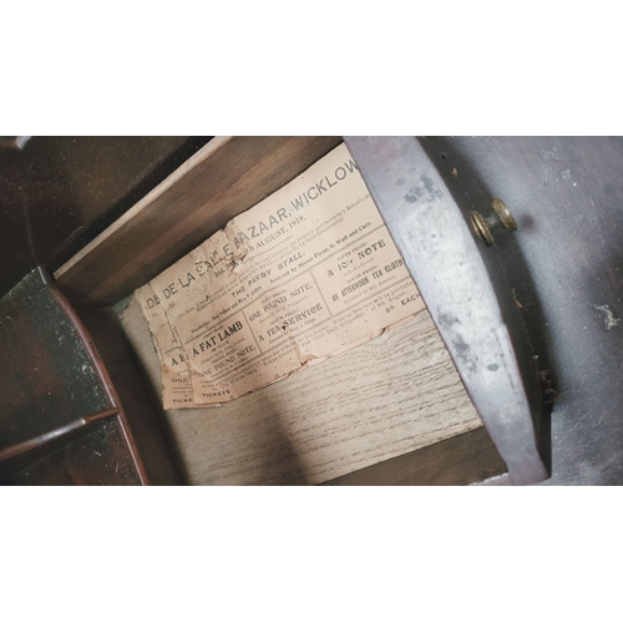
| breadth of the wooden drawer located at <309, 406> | 183 millimeters. |
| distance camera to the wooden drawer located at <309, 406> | 470 millimeters. |
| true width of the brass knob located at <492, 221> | 17 millimeters. |
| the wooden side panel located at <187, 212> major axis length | 153 millimeters. |
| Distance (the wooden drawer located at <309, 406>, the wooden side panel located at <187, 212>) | 119 millimeters. |
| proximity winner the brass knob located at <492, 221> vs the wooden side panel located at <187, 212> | The brass knob. |
